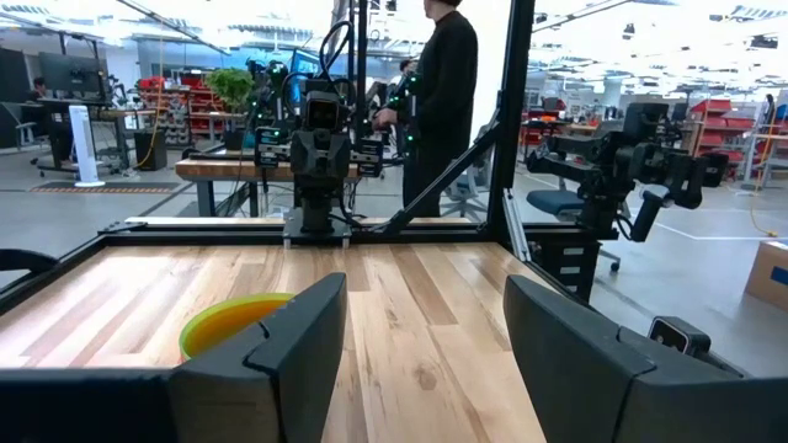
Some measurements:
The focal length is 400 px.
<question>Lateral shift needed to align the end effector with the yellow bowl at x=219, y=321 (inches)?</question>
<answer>6.1 inches to the left</answer>
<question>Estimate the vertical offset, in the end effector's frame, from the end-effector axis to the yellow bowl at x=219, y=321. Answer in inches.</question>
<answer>5.1 inches down</answer>
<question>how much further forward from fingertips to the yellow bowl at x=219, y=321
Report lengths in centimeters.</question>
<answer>~18.1 centimeters</answer>
